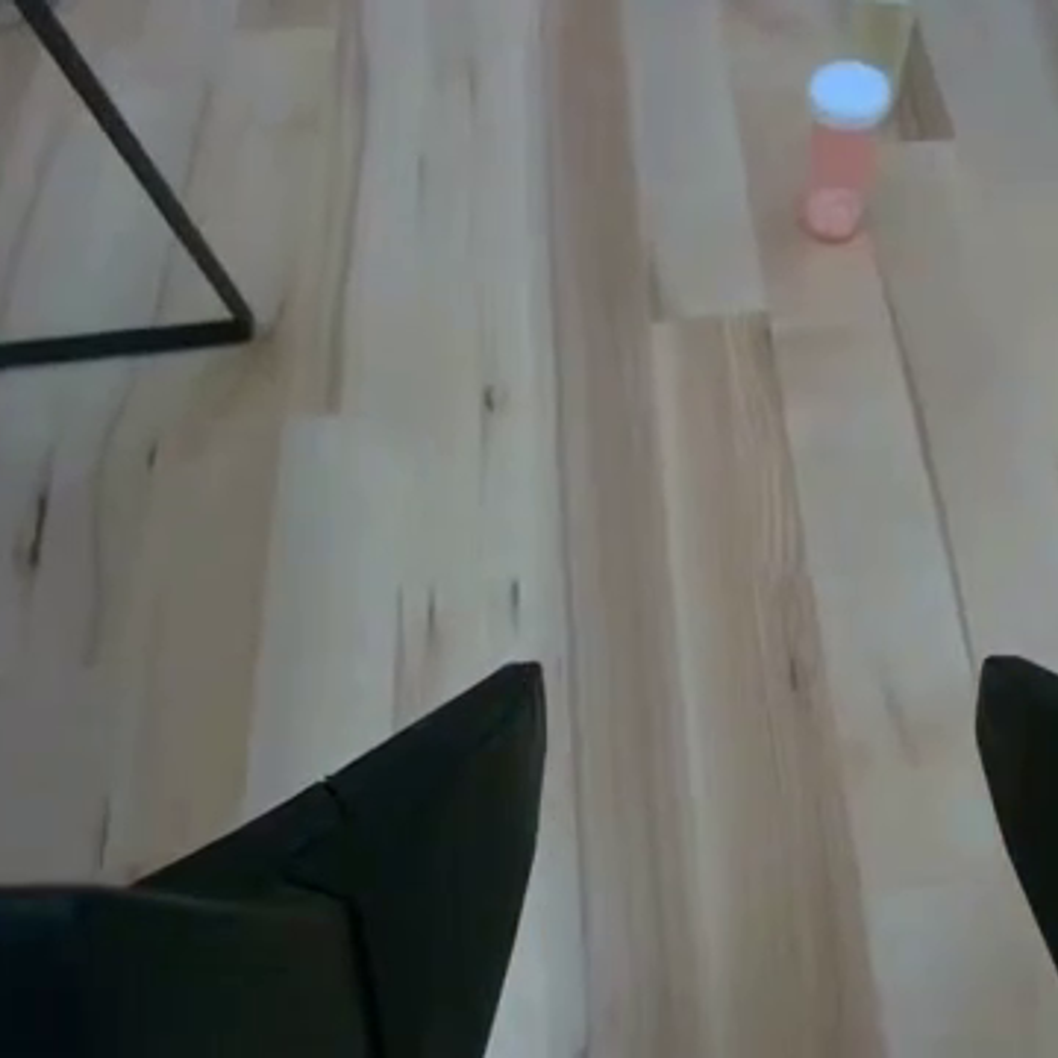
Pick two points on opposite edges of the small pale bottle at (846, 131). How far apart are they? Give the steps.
Actual span ≈ 6.5 cm
Edge pixels: (839, 240), (851, 61)
Span in the image = √((851 − 839)² + (240 − 61)²) = 179 px
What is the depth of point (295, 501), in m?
0.323
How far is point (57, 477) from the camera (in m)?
0.330
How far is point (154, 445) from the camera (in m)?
0.335
